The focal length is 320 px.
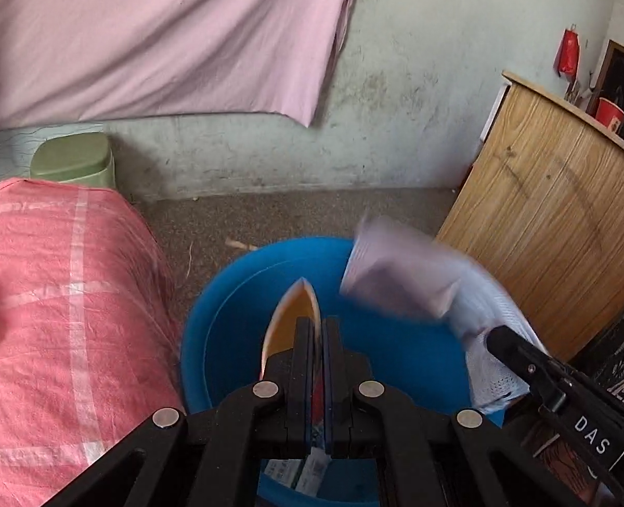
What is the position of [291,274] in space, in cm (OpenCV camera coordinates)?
(-2.0, 2.1, 31.9)

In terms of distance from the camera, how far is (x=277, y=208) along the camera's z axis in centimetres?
121.1

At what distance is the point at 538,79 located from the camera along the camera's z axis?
1.558 meters

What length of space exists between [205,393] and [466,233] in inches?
22.68

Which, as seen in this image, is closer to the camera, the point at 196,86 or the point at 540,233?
the point at 540,233

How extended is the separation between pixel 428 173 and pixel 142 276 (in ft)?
5.609

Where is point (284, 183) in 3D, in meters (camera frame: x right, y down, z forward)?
(-0.113, -0.283, 1.275)

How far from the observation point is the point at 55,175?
1.837 ft

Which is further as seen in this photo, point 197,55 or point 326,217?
point 326,217

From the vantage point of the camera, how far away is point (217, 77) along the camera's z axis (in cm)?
82.5

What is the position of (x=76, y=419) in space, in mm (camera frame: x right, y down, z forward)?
(-105, 76, 99)

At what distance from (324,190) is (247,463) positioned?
1.397 metres

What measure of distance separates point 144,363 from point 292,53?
100.4 centimetres

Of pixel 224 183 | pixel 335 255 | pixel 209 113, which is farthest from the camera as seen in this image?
pixel 224 183

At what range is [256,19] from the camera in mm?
737

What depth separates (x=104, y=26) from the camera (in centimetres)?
54.1

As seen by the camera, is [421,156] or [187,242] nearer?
[187,242]

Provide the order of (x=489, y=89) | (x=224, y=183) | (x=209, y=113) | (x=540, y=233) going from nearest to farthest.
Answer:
(x=540, y=233), (x=209, y=113), (x=224, y=183), (x=489, y=89)

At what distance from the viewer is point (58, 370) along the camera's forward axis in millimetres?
113

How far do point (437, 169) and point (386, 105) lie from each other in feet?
2.060

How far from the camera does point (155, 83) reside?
0.733 m

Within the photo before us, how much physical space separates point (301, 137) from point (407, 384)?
3.382 feet

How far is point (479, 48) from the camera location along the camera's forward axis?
1.197m
